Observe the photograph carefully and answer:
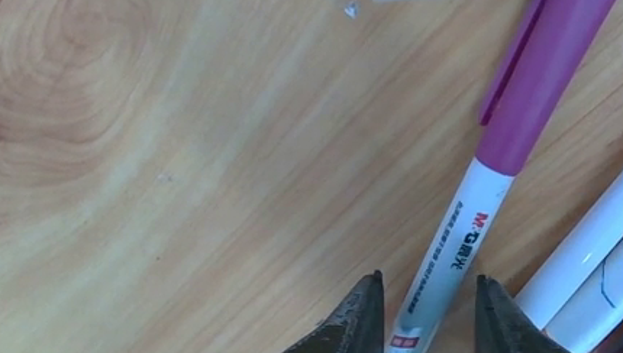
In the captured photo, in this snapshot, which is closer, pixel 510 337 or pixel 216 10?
pixel 510 337

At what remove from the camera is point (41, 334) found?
198 mm

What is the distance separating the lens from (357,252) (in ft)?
0.512

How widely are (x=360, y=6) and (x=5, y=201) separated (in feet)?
0.368

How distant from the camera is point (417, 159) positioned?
144mm

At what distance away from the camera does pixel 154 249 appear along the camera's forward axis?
175 mm

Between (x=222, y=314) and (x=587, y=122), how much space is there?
0.107 metres

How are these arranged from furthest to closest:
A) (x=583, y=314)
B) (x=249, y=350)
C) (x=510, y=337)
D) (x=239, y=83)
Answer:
(x=249, y=350)
(x=239, y=83)
(x=583, y=314)
(x=510, y=337)

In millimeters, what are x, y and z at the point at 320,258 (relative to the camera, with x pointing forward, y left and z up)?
(160, -3, -21)

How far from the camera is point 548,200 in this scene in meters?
0.136

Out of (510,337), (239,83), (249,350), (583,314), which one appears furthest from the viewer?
(249,350)

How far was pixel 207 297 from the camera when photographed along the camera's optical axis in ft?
0.574

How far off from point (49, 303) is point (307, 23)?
4.43 inches

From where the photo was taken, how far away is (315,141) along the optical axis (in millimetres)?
151

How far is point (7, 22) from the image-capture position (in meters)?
0.167

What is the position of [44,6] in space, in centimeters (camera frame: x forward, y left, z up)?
(16.3, 6.1, 3.9)

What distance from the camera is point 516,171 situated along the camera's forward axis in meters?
0.129

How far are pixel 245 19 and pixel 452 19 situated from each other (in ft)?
0.153

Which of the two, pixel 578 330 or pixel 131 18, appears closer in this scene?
pixel 578 330

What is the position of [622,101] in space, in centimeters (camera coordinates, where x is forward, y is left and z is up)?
(12.5, -6.6, 1.6)

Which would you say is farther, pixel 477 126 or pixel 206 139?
pixel 206 139

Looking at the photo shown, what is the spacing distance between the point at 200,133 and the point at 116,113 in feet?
0.072

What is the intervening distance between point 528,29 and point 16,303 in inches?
6.34
